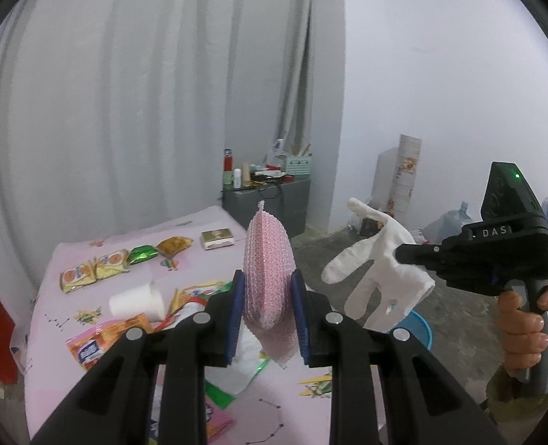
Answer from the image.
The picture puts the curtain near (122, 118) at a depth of 76.1 cm.
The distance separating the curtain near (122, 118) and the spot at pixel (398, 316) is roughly 113.7 cm.
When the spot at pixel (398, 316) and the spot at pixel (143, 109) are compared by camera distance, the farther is the spot at pixel (143, 109).
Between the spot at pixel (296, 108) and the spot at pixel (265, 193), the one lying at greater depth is the spot at pixel (296, 108).
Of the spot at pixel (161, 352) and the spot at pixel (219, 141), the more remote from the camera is the spot at pixel (219, 141).
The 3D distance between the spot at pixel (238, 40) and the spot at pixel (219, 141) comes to 64.4 cm.
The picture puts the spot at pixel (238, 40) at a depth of 95.8 cm.
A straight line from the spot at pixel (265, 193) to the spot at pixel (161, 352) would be 115.6 cm long.
